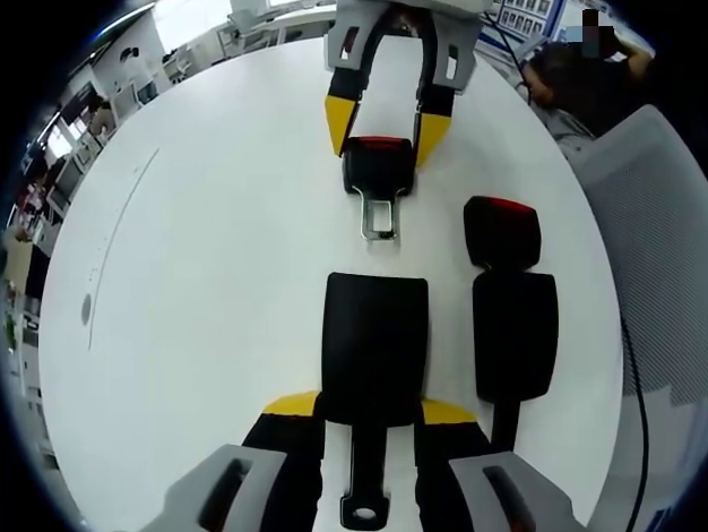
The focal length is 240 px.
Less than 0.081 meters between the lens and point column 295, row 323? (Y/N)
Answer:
N
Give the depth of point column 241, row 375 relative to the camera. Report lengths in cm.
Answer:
Looks like 12.8 centimeters.
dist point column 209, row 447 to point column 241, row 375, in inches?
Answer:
Around 2.7 inches.
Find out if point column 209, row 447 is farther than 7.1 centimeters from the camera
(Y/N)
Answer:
Y
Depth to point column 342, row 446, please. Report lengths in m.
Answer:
0.109 meters from the camera.
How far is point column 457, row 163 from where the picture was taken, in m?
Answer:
0.180 meters from the camera.
